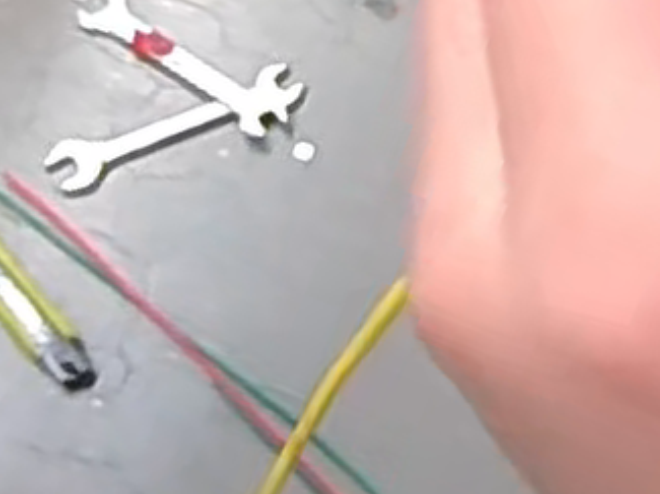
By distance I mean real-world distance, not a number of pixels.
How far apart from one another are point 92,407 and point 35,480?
1.87 inches

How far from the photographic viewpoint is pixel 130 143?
0.86 metres

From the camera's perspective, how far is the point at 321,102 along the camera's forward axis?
86.2 cm

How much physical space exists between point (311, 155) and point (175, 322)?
12.4 cm

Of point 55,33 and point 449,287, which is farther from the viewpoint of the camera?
point 55,33

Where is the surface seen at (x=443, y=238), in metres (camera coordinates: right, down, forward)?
(0.013, -0.001, 0.172)

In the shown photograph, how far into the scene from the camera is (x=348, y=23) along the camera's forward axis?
2.893 feet

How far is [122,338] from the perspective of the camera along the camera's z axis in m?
0.81

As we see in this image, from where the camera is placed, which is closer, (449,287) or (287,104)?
(449,287)

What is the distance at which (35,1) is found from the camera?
0.90 metres

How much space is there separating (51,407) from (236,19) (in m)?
0.25

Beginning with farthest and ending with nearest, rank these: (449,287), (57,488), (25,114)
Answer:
(25,114) → (57,488) → (449,287)

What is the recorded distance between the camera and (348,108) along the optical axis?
863mm

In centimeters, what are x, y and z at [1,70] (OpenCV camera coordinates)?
(-19.0, -10.2, 87.8)

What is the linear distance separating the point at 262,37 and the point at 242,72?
0.084ft

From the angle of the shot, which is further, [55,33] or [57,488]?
[55,33]

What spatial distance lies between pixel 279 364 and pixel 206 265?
0.07 m

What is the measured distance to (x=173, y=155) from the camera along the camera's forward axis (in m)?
0.85

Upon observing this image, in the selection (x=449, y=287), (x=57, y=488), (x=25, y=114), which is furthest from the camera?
(x=25, y=114)

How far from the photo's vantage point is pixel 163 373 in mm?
804

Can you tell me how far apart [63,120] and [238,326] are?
16.2 cm

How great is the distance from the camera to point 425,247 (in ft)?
0.57

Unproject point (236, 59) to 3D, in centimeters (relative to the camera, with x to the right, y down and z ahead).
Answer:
(-5.4, -10.8, 87.5)
